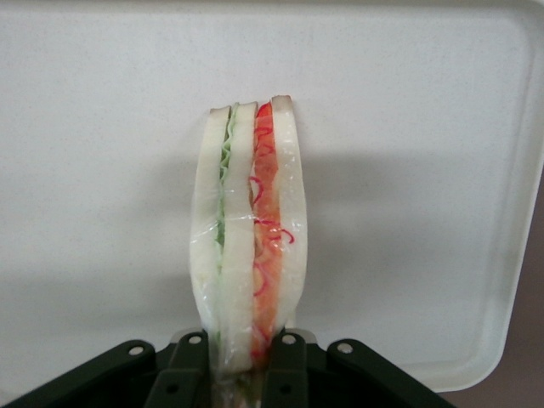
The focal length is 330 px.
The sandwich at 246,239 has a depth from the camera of 0.12 m.
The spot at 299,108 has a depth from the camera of 0.19 m.
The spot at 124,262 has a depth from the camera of 0.21 m.
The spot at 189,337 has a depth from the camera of 0.12 m.
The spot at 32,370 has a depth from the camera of 0.22 m.
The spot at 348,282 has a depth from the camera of 0.23 m.
